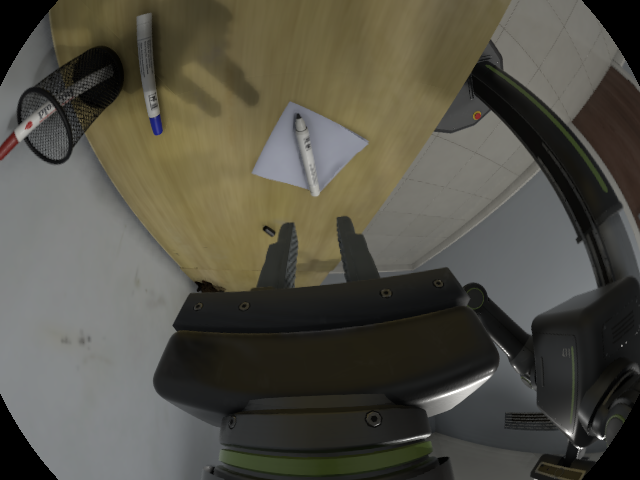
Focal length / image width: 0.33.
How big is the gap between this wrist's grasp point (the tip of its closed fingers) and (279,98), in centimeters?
14.6

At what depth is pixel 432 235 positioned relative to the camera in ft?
7.395

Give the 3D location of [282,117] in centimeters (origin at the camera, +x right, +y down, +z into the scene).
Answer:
(-4.1, -13.4, 20.6)

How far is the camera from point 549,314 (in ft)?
0.810

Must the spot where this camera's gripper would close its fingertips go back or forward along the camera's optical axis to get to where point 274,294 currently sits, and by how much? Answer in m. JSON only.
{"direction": "back", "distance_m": 0.088}

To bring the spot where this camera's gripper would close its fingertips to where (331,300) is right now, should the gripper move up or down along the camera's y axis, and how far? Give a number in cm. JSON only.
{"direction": "down", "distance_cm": 2.8}

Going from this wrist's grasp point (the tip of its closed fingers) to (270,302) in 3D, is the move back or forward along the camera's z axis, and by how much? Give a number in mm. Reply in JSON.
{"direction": "back", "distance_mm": 91}

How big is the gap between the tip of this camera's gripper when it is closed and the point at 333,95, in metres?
0.146

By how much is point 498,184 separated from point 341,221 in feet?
6.991

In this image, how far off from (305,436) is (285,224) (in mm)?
138

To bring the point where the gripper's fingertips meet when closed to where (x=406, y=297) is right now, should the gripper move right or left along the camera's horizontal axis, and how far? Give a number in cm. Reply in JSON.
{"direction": "right", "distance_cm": 3.2}

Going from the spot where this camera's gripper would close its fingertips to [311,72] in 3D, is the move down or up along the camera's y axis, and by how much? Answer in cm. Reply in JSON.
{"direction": "up", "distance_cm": 15.4}

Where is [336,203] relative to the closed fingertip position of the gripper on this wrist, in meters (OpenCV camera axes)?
(0.031, -0.055, 0.196)

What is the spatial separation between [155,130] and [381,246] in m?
2.395

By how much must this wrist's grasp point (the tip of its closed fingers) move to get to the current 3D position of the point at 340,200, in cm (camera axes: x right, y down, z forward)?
(3.7, -5.9, 19.0)

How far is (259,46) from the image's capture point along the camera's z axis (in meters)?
0.131

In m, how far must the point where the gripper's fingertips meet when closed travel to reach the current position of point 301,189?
0.174

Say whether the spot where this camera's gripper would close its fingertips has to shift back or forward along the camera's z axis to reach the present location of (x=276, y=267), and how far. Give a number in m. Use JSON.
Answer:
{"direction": "back", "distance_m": 0.053}

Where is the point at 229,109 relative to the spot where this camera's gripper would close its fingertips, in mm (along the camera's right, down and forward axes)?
(-95, -133, 22)

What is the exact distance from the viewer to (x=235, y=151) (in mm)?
240
